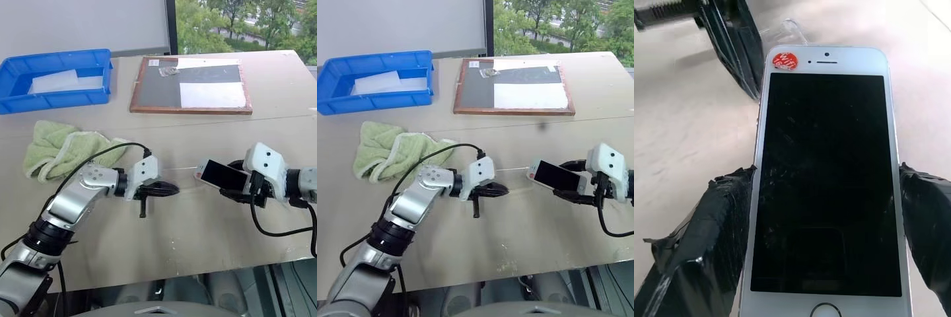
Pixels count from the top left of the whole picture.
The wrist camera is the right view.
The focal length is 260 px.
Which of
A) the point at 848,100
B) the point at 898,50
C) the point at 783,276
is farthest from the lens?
the point at 898,50

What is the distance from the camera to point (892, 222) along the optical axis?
0.09m

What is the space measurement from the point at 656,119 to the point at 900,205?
0.17m

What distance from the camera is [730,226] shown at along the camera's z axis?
69 mm

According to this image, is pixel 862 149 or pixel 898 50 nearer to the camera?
pixel 862 149

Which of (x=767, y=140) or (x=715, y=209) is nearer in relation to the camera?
(x=715, y=209)

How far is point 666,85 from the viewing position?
200 millimetres

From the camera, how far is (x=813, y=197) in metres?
0.10

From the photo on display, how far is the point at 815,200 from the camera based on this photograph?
0.315ft

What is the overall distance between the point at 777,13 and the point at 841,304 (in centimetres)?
23.3

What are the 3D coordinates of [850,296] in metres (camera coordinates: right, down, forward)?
(0.019, 0.045, 0.083)

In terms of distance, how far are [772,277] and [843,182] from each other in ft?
0.14

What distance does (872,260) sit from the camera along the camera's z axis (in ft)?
0.28

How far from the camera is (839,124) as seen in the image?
4.27 inches

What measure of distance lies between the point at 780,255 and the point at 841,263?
0.82 inches

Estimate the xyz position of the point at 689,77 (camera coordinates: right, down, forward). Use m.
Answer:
(-0.080, -0.063, 0.202)

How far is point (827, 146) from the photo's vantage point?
0.10m
